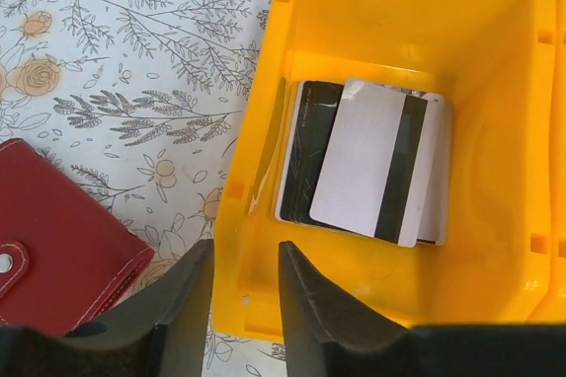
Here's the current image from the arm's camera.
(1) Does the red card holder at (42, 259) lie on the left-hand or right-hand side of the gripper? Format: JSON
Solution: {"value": "left"}
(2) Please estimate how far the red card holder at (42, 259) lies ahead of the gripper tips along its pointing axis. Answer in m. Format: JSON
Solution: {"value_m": 0.031}
